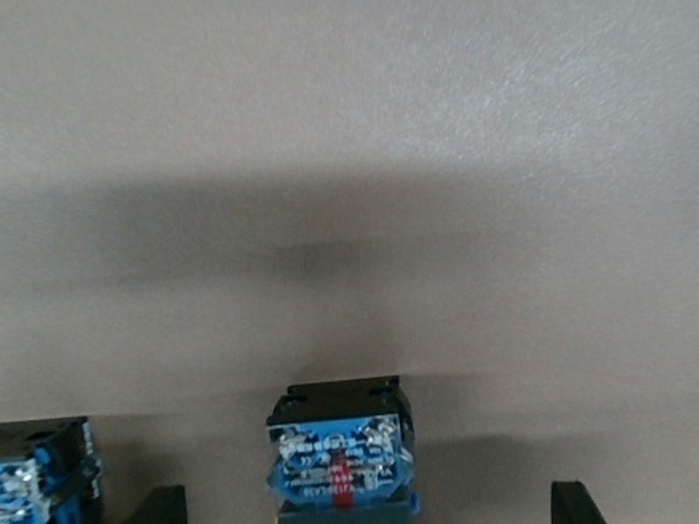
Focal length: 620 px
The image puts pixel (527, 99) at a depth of 0.154 metres.
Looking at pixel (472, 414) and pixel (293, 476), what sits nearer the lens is pixel (293, 476).
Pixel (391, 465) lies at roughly 0.143 metres from the camera.
